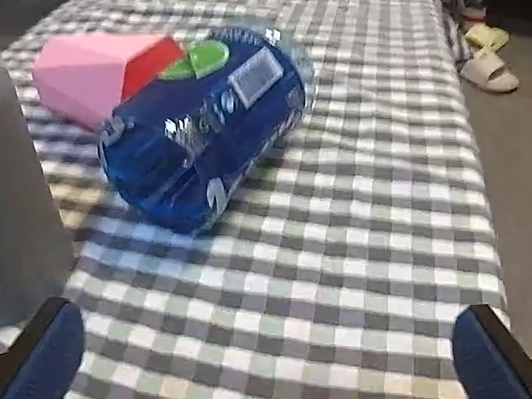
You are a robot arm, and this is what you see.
Tip to tip, the blue plastic packet measures about 115 mm.
Edge to edge, the blue plastic packet spans 58 mm.
Measured from the camera, the blue plastic packet is 203 mm away.
